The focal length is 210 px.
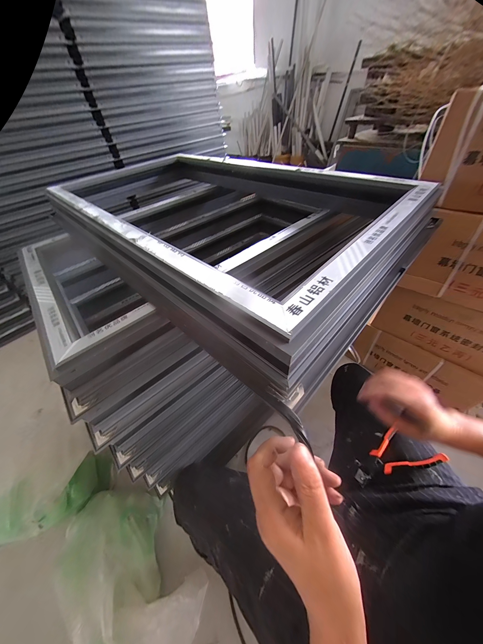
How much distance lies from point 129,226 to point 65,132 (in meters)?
1.55

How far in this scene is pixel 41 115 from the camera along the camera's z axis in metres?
1.20

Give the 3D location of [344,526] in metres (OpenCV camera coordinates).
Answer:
(0.183, 0.364, 0.376)

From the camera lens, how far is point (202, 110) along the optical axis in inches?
60.73

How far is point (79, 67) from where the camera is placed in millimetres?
1080

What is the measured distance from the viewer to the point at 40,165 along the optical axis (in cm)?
134.7

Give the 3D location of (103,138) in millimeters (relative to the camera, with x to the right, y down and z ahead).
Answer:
(-825, -1097, 1269)

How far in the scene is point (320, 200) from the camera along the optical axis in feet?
1.89

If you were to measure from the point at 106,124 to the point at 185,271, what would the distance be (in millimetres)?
1655

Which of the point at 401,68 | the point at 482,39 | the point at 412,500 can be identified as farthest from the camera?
the point at 401,68

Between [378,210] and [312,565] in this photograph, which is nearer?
[312,565]

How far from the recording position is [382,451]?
1.435ft

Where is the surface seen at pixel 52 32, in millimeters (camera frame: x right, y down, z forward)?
(-867, -1325, 970)

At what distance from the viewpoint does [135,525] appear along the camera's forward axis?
25.09 inches

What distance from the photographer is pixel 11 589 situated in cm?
66.5

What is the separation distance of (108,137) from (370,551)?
2.00m

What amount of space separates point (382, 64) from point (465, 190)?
0.73 m

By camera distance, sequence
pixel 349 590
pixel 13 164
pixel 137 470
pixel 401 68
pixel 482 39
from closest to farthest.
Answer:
pixel 349 590 < pixel 137 470 < pixel 482 39 < pixel 401 68 < pixel 13 164

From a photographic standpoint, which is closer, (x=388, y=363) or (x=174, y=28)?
(x=388, y=363)

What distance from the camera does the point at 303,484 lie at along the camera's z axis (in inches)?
6.76

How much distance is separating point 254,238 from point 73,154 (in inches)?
51.65

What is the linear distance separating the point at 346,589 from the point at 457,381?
97.1cm

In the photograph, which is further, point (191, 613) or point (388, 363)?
point (388, 363)
